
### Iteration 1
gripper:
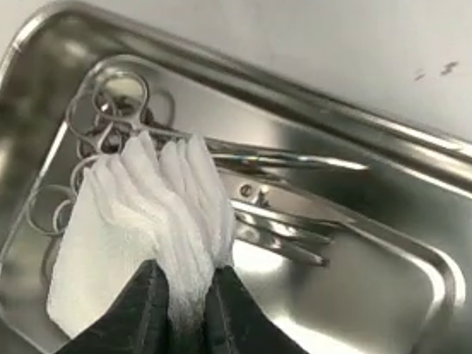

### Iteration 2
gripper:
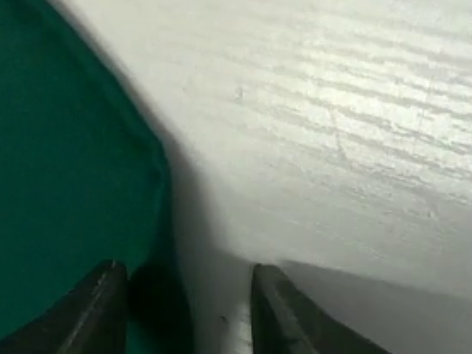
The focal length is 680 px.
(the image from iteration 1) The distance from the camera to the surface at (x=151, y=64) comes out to 30.0 cm.
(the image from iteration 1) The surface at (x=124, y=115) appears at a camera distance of 29.6 cm.
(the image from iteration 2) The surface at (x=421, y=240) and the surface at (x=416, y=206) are 0.7 cm apart.
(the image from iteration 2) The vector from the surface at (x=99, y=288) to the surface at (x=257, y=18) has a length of 6.6 cm.
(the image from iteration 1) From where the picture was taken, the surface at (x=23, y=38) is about 28.9 cm away.
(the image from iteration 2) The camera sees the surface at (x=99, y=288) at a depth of 12.0 cm.
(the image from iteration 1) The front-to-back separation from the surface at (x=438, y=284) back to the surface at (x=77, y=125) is 7.3 cm.
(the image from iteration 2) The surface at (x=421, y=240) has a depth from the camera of 12.8 cm.
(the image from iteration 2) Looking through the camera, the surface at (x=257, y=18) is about 14.3 cm away.
